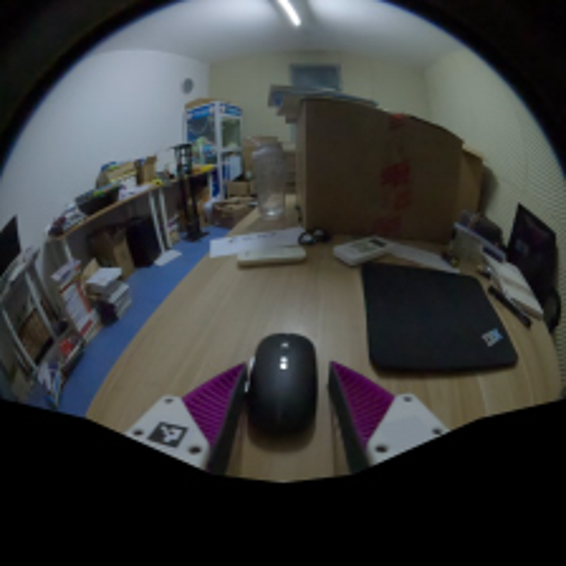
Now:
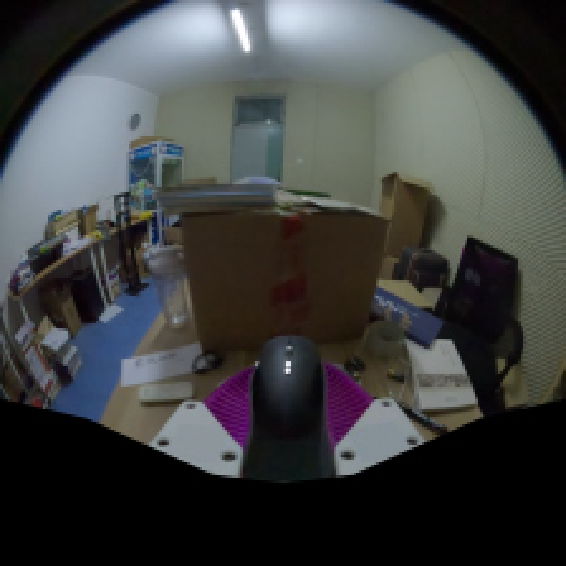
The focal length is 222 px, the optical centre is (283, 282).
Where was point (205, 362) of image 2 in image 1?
[312, 237]
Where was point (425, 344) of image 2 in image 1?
[499, 259]
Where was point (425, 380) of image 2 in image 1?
[507, 280]
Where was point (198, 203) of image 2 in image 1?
[319, 94]
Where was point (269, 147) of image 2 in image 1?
hidden
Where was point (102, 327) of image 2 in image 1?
[157, 270]
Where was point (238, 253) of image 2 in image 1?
[356, 133]
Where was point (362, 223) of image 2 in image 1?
[446, 134]
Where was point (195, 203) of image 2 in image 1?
[317, 94]
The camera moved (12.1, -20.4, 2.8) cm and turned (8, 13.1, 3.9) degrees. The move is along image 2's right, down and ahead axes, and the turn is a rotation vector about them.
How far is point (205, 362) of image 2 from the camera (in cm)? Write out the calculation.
Match in image 1: (312, 237)
Lens distortion: too large to triangulate
Estimated depth ≈ 44.0 cm
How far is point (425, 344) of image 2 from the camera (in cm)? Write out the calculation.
Match in image 1: (499, 259)
Lens distortion: too large to triangulate
Estimated depth ≈ 47.4 cm
